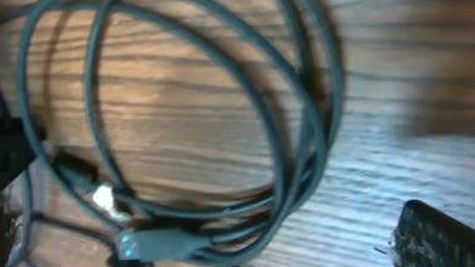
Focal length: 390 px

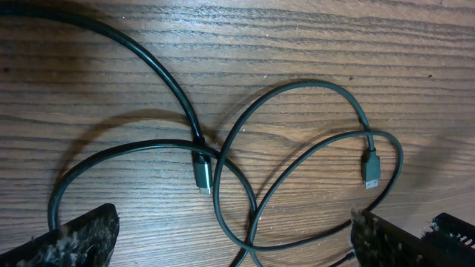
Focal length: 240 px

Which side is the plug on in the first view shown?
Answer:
left
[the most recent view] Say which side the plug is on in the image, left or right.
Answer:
right
